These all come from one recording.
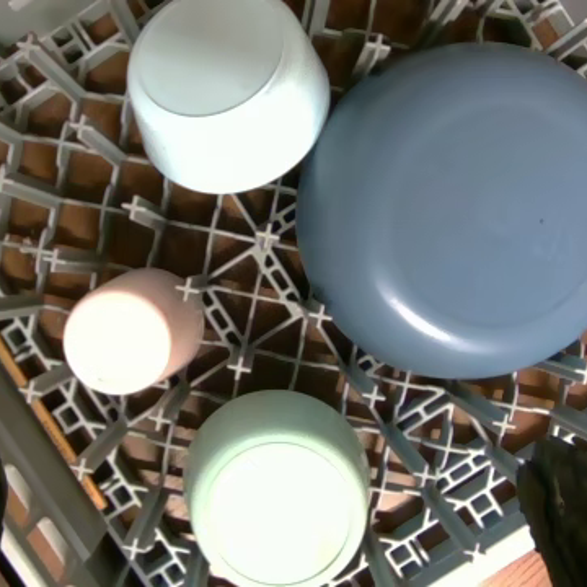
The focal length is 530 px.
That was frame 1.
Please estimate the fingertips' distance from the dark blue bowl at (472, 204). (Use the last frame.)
Roughly 226 millimetres
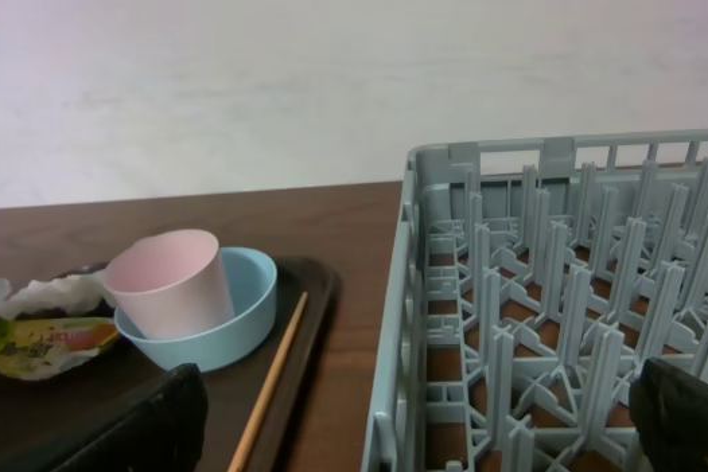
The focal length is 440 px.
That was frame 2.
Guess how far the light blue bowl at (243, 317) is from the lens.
Roughly 312 millimetres
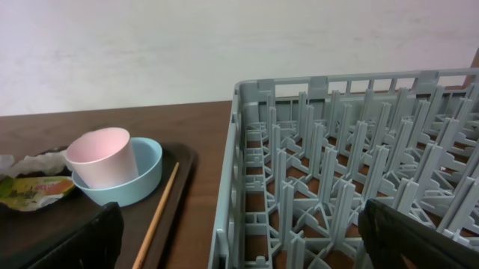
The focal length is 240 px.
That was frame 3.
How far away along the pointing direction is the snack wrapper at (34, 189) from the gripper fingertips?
Roughly 205 millimetres
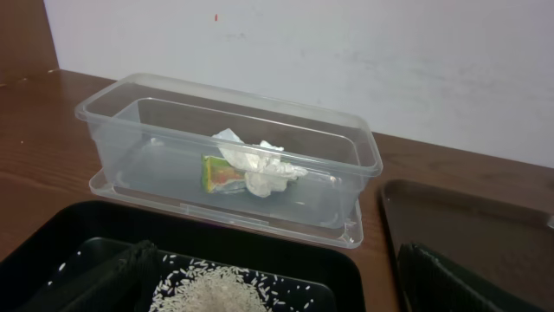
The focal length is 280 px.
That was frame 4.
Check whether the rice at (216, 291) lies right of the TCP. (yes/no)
No
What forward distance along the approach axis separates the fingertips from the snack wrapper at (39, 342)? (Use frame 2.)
Roughly 205 millimetres
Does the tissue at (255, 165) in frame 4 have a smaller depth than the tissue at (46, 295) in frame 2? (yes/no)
Yes
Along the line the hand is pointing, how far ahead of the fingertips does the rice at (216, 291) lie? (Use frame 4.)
Roughly 100 millimetres
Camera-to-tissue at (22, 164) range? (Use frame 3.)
Roughly 380 millimetres
